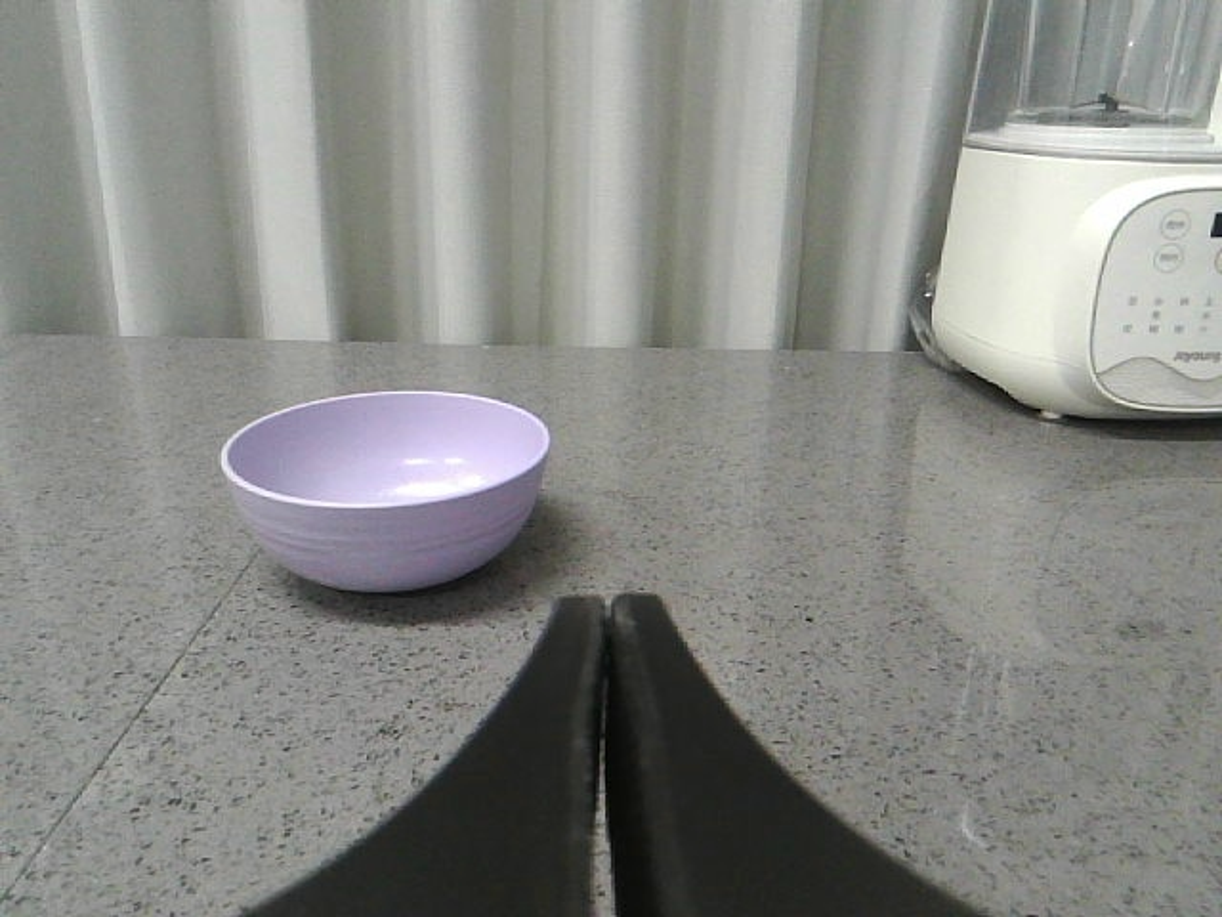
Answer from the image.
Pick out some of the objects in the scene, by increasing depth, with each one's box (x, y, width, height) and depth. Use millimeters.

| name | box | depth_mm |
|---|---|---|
| purple plastic bowl | [220, 392, 330, 200] | 448 |
| white blender | [915, 0, 307, 418] | 559 |

